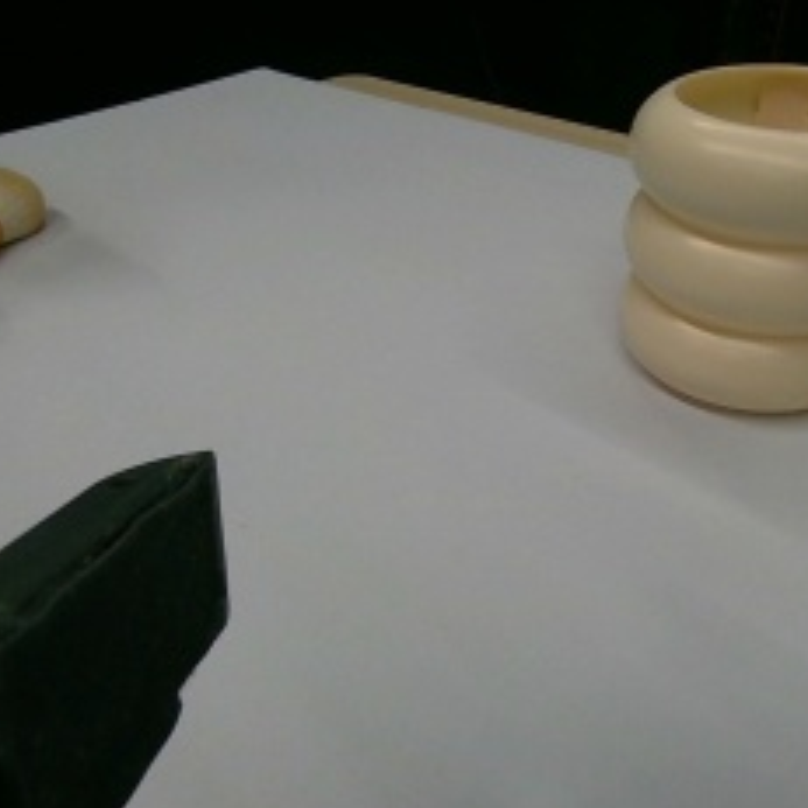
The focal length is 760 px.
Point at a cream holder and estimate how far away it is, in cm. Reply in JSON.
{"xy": [792, 155], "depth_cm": 22.0}
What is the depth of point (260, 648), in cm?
20.2
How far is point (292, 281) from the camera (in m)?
0.361
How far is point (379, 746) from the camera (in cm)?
17.9
